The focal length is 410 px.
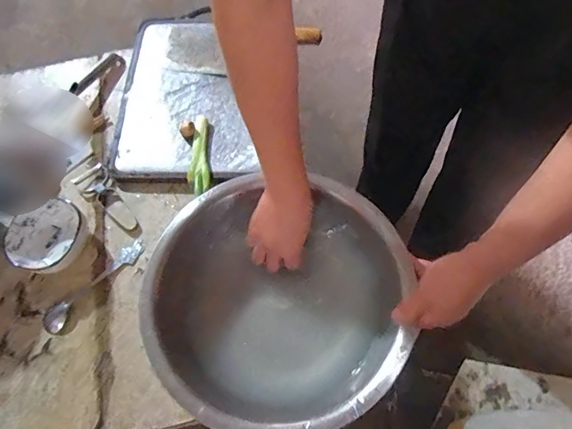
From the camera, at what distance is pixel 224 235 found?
56.3cm

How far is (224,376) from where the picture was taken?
0.517 metres

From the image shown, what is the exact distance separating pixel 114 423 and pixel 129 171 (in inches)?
14.56

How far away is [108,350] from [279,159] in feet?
1.156

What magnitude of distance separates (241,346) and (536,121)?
531 millimetres

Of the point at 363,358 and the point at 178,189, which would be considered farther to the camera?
the point at 178,189

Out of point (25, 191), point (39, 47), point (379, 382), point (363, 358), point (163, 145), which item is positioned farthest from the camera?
point (39, 47)

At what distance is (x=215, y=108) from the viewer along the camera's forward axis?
716 mm

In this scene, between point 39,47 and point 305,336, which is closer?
point 305,336

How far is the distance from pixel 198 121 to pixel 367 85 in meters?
0.843

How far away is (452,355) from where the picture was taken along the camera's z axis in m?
1.013

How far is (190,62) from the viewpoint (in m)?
0.757

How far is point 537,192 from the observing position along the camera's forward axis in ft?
1.170

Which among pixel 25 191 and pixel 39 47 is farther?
pixel 39 47

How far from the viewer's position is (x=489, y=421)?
0.735m

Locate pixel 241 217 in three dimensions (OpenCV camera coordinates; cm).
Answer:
(-6.2, 0.4, 57.2)

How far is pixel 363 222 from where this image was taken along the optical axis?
0.537 meters

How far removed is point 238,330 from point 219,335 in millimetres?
26

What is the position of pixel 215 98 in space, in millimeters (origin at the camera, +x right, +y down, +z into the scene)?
(-126, -207, 728)

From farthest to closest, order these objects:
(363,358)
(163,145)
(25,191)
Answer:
(163,145), (25,191), (363,358)

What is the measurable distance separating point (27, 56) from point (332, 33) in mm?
1080

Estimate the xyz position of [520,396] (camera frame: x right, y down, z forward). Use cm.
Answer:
(54.4, 42.2, 94.1)

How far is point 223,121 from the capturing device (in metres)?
0.704
